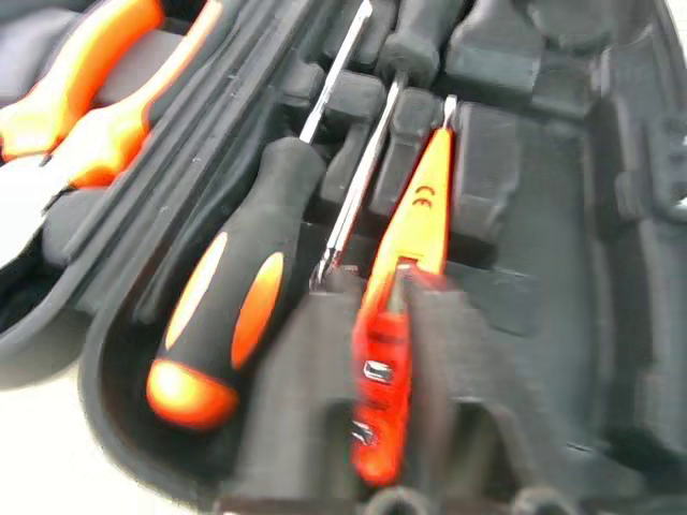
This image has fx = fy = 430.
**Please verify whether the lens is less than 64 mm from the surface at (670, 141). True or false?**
False.

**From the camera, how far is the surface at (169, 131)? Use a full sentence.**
The camera is separated from the surface at (169, 131) by 123 mm.

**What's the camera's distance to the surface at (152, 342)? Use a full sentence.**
From the viewpoint of this photo, the surface at (152, 342) is 102 mm away.

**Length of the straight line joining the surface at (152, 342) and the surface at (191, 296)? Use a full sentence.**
A string stretched from the surface at (152, 342) to the surface at (191, 296) would measure 15 mm.

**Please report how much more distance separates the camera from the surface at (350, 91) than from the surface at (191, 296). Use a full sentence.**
The surface at (350, 91) is farther from the camera than the surface at (191, 296) by 41 mm.

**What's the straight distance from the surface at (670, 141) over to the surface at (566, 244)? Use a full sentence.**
A straight line from the surface at (670, 141) to the surface at (566, 244) would be 43 mm long.

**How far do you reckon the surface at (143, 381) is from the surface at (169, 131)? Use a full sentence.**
The estimated distance from the surface at (169, 131) to the surface at (143, 381) is 70 mm.

